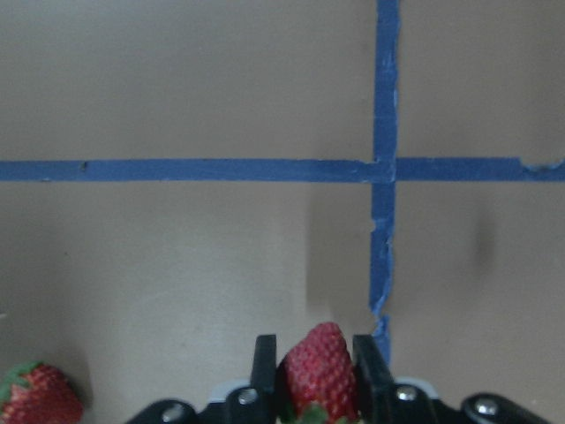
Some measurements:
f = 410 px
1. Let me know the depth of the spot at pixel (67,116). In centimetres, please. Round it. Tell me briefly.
From the lens, the spot at pixel (67,116) is about 19 cm away.
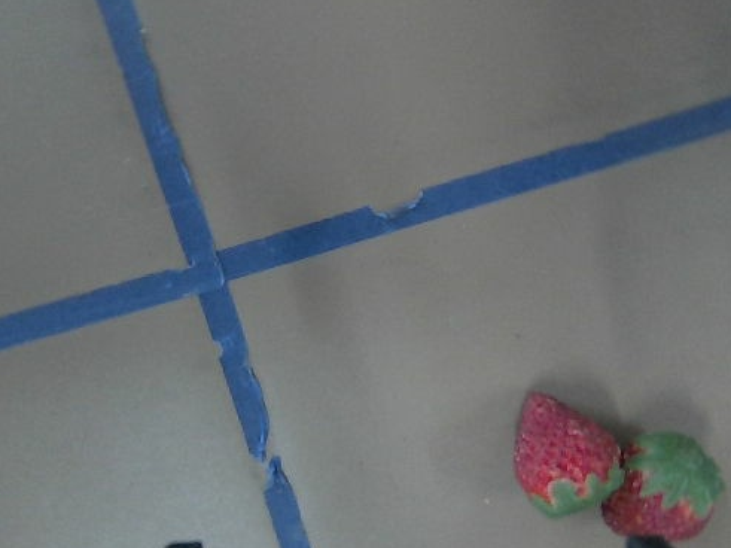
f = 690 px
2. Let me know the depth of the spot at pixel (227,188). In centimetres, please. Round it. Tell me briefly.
From the lens, the spot at pixel (227,188) is about 21 cm away.
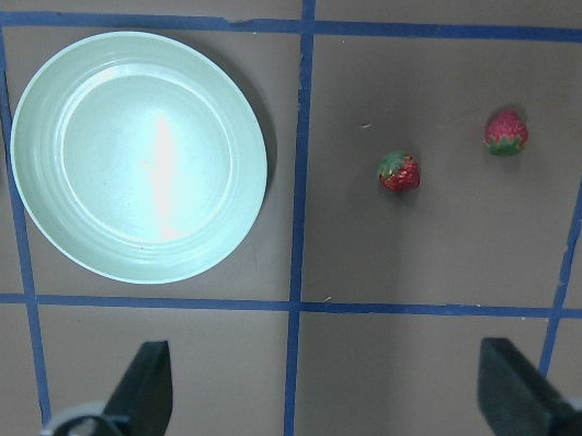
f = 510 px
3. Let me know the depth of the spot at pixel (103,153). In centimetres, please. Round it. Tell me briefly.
From the lens, the spot at pixel (103,153) is about 42 cm away.
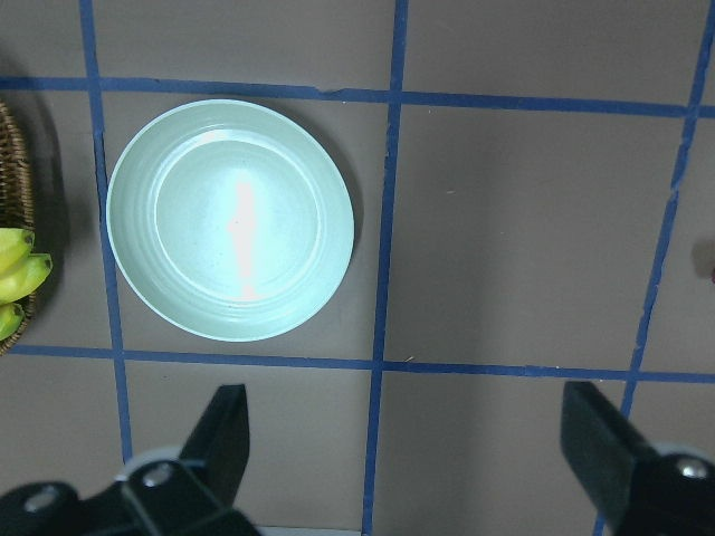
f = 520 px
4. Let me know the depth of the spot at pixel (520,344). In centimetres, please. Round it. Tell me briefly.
From the lens, the spot at pixel (520,344) is about 48 cm away.
